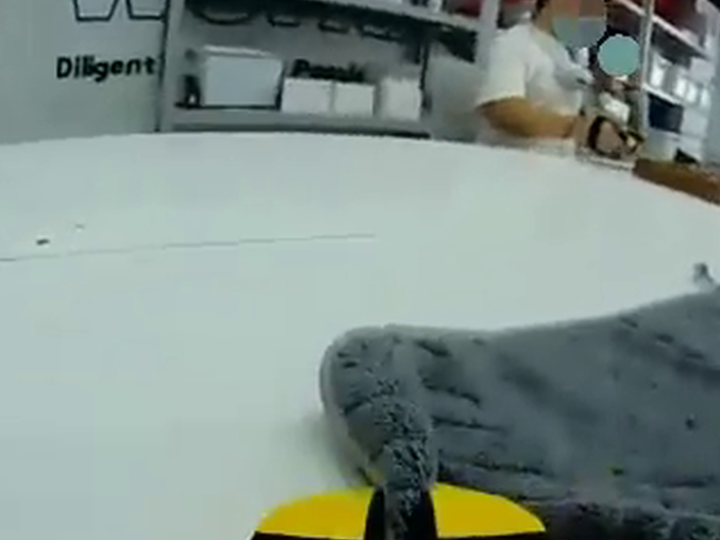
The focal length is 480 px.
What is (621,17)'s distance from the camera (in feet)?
9.67

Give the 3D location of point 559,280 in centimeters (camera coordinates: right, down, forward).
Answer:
(13.2, 0.7, 30.1)

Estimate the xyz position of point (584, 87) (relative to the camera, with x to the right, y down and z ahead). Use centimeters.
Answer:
(71.0, -59.1, 134.5)

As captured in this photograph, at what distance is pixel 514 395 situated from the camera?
0.15 m

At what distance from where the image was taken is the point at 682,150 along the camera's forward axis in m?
3.71

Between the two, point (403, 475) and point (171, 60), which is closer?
point (403, 475)

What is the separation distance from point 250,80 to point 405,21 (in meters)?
1.10

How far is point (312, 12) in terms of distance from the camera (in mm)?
2412

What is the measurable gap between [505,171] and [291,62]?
2086mm

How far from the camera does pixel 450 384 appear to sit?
157mm

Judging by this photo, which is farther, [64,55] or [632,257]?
[64,55]

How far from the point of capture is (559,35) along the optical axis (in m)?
1.29

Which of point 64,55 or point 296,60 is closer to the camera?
point 64,55

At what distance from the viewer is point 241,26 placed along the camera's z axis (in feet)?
7.48

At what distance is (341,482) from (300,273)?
0.16 meters

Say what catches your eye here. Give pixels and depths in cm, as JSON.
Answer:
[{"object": "grey towel", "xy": [657, 414], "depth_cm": 14.9}]

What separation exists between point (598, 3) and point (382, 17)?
1.60 metres

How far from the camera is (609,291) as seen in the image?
11.44 inches
